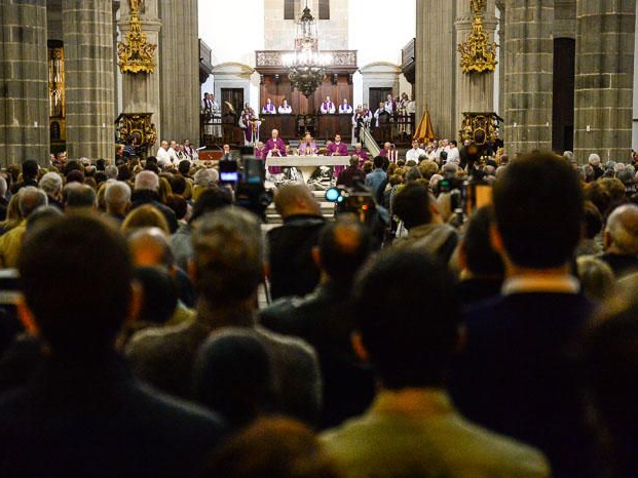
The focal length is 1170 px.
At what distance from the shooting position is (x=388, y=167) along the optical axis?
56.2ft

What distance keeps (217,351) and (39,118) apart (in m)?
18.1

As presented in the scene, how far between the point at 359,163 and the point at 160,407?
19.1m

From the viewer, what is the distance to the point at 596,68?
18275mm

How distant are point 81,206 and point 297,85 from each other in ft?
110

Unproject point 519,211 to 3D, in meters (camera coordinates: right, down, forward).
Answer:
(0.59, -0.08, 3.42)

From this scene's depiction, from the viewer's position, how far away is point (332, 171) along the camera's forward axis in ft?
100.0

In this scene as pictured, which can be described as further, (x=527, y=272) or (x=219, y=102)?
(x=219, y=102)

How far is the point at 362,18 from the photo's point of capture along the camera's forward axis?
51.2 m

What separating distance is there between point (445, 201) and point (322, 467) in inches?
265

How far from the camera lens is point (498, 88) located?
34156 millimetres

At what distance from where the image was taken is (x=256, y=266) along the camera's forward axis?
3546mm

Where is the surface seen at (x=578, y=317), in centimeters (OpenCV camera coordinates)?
(70, 21, 316)

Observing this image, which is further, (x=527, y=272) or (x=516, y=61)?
(x=516, y=61)

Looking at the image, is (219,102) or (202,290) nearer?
(202,290)

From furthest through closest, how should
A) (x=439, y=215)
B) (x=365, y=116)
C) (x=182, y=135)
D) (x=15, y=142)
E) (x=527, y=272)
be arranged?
(x=365, y=116) → (x=182, y=135) → (x=15, y=142) → (x=439, y=215) → (x=527, y=272)

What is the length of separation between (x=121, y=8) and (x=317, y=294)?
28.5 meters

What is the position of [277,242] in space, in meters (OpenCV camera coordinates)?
(-0.24, 0.02, 6.91)

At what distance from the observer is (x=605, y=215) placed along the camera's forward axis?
9232mm

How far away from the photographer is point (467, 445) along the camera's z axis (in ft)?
7.98

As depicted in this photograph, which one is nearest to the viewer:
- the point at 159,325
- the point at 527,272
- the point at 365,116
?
the point at 527,272

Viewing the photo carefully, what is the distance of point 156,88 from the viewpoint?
30.3m

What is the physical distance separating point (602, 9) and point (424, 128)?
17.7 metres
